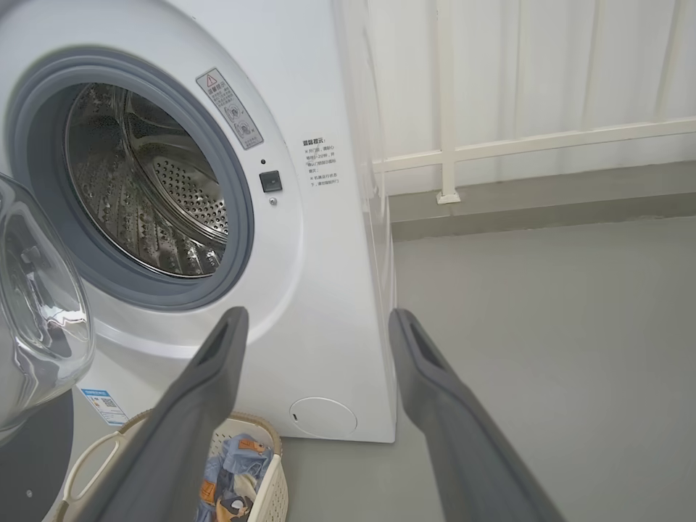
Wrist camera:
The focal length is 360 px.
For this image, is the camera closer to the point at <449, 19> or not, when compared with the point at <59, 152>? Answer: No
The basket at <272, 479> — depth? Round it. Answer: 41 centimetres
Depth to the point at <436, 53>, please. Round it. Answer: 98 centimetres
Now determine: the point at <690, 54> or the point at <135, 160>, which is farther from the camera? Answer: The point at <690, 54>
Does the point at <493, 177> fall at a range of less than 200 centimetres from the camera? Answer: Yes
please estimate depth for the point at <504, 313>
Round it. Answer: 83 centimetres
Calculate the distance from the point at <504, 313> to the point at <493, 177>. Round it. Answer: 60 centimetres
